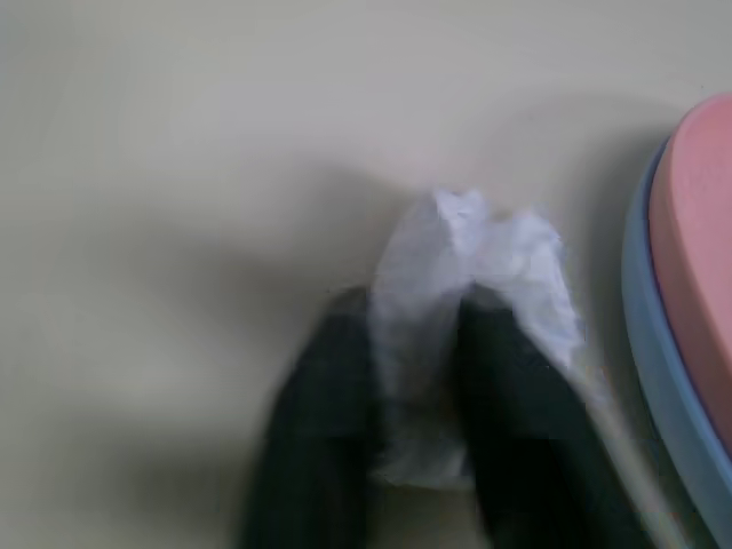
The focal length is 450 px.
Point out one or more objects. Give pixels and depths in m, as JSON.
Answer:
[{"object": "white wad", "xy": [475, 276], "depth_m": 0.088}]

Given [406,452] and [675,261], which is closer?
[406,452]

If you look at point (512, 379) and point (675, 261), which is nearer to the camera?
point (512, 379)

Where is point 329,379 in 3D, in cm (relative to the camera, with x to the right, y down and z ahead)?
(-0.4, 1.5, 6.5)

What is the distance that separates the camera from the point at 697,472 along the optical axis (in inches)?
3.63

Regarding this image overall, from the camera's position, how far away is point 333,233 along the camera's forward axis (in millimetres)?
119

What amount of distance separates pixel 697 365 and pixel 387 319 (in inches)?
2.80

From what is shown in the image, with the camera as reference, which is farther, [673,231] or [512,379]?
[673,231]

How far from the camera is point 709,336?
9.5 centimetres

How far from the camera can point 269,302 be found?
103 millimetres

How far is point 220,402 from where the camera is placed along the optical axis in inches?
3.47

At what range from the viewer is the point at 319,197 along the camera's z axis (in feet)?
0.411

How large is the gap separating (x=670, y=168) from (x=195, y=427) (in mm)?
135

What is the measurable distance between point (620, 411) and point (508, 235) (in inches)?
2.06

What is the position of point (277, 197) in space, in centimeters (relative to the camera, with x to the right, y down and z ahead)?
(-2.2, -2.1, 12.2)

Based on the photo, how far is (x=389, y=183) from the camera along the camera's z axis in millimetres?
134

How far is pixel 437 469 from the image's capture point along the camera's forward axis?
0.080m

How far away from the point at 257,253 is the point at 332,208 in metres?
0.025
